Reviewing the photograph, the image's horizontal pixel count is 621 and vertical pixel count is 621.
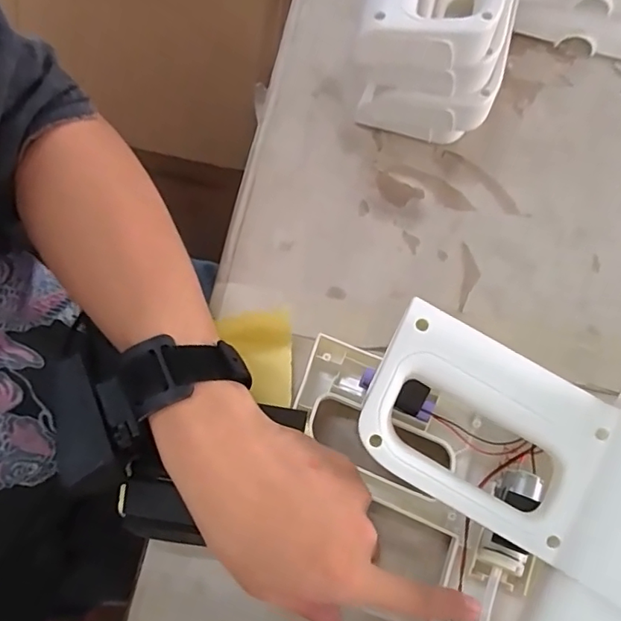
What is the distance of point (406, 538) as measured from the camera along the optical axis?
32.8 centimetres

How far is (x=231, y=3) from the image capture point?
0.534m

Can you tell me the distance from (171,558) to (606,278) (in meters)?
0.359

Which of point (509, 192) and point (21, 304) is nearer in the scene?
point (21, 304)

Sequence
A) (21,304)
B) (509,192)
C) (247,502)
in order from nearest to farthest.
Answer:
(247,502), (21,304), (509,192)

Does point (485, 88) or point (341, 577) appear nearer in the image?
point (341, 577)

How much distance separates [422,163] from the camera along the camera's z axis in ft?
1.407

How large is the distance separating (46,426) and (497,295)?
0.335m

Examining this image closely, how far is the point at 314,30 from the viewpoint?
0.475 m

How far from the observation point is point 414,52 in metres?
0.347

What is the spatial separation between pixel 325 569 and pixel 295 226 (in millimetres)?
251

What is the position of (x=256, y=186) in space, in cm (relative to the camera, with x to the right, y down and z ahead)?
(-4.0, -9.1, 41.8)

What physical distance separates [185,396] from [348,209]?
216 mm

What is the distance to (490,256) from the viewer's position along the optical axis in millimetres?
401

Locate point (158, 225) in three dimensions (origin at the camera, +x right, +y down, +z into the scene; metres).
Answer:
(-0.084, -0.046, 0.309)

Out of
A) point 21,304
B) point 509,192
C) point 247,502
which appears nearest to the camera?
point 247,502

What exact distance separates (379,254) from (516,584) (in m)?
0.236

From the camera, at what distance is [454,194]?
420 millimetres

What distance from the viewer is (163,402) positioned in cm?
24.9

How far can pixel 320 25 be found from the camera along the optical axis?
18.74 inches

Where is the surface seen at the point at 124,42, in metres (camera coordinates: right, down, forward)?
(-0.182, -0.261, 0.569)

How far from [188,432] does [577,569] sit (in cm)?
19.5
